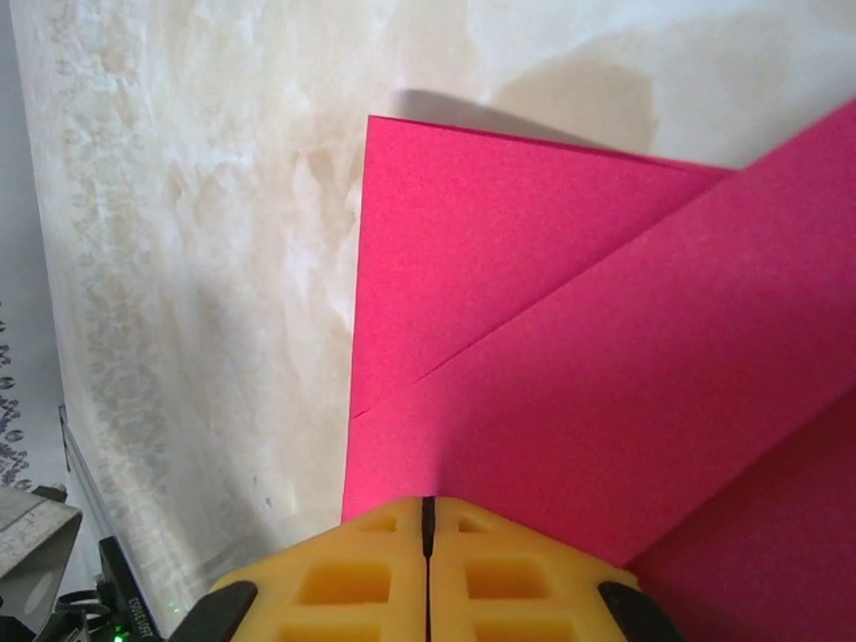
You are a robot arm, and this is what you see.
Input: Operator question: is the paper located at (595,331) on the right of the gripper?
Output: yes
